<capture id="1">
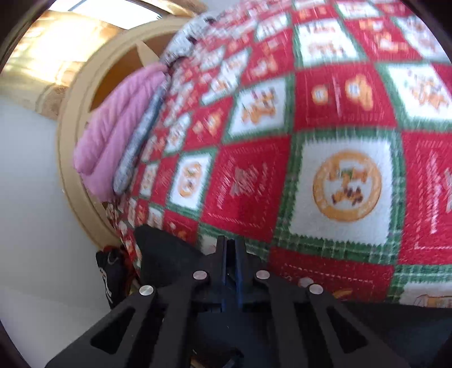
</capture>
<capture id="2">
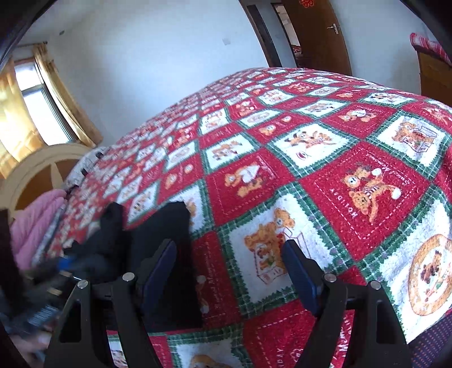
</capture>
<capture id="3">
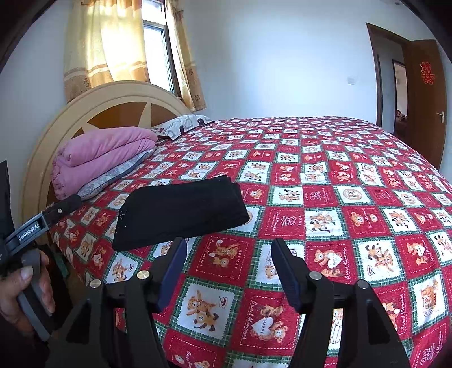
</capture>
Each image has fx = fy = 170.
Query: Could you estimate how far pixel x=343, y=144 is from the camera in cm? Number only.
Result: 60.6
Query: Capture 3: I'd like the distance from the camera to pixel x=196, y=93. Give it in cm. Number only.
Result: 163.7
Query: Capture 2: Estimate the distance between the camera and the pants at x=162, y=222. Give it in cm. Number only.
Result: 19.2
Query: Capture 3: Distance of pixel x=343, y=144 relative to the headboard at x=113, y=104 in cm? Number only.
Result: 135.0
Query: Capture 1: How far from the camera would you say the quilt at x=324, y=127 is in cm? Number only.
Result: 11.2
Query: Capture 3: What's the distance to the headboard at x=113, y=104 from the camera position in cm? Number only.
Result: 85.8
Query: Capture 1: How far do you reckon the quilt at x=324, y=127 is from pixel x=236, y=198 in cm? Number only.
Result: 9.9
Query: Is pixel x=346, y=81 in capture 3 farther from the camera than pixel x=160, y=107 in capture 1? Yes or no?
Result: Yes.
